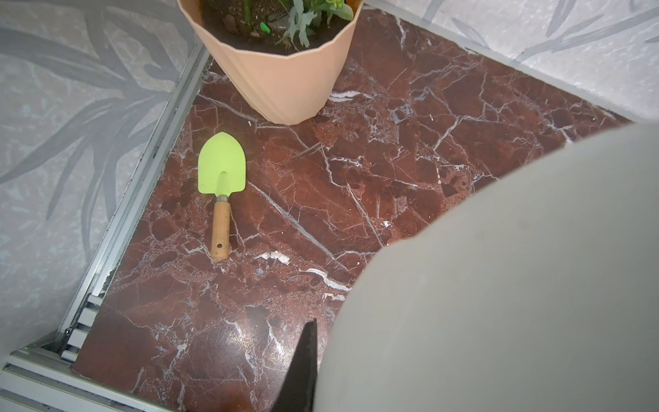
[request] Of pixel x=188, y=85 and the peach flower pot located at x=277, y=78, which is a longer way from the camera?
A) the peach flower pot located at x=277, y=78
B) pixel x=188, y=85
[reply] B) pixel x=188, y=85
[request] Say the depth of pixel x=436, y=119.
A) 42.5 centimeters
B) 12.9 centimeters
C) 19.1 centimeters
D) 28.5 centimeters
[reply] A) 42.5 centimeters
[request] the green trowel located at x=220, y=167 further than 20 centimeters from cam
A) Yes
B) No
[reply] A) Yes
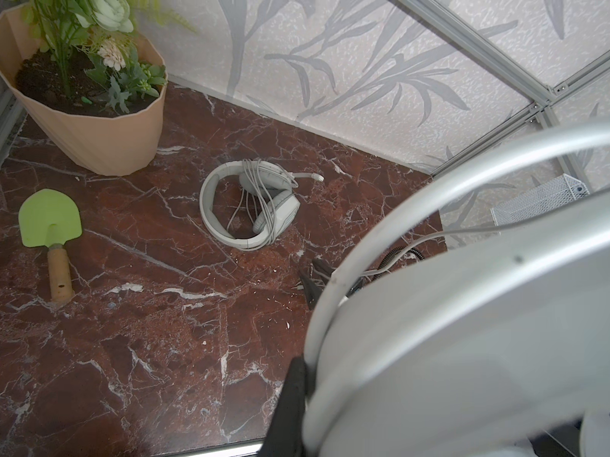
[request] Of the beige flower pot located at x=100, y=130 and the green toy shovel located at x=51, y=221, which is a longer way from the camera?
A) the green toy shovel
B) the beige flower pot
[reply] A) the green toy shovel
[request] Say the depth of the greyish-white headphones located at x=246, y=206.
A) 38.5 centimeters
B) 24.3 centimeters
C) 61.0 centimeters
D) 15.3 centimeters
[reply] C) 61.0 centimeters
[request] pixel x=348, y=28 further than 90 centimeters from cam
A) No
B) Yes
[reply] A) No
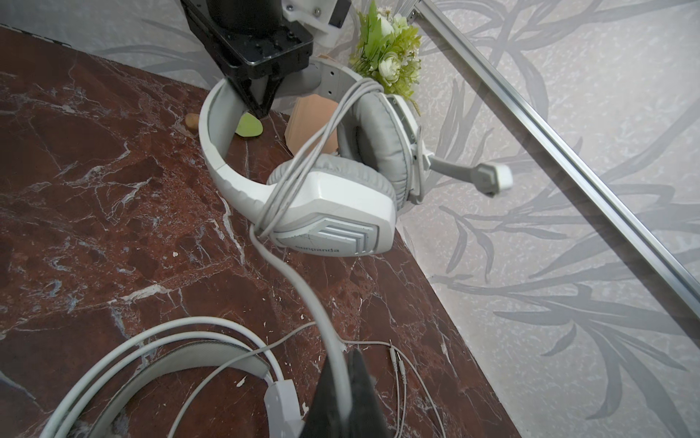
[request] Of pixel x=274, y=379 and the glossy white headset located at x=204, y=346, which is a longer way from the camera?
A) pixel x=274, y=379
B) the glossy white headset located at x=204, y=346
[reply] A) pixel x=274, y=379
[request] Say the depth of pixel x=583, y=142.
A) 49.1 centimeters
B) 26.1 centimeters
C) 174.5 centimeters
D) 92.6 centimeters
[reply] A) 49.1 centimeters
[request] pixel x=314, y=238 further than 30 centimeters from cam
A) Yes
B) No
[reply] B) No
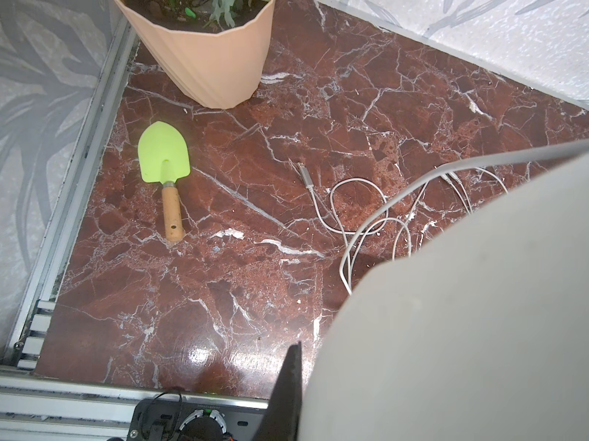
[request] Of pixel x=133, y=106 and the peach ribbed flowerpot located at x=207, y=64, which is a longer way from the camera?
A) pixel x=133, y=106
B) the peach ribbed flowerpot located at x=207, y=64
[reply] A) pixel x=133, y=106
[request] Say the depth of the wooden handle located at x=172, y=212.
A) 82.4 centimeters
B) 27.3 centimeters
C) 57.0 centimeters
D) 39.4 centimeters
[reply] D) 39.4 centimeters
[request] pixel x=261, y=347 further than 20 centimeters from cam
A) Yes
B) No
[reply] A) Yes
